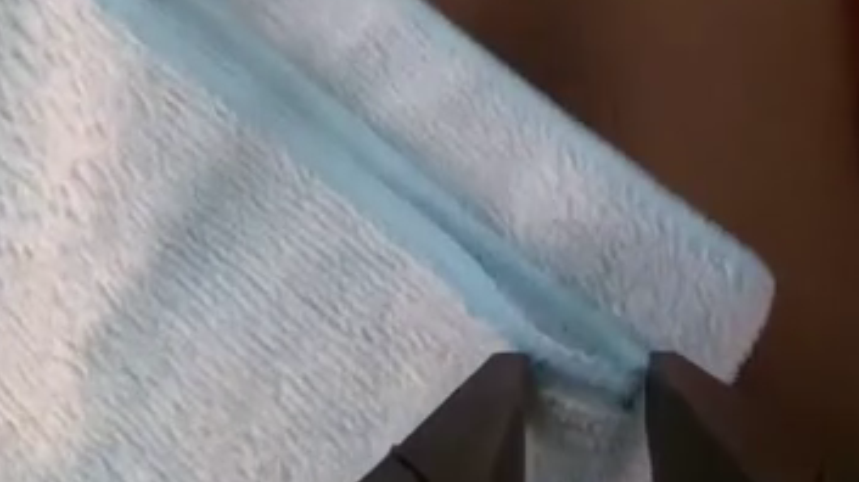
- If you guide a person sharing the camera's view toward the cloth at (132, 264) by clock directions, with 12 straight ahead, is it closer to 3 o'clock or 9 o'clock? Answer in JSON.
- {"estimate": "9 o'clock"}
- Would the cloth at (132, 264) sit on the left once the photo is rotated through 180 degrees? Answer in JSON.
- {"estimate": "no"}
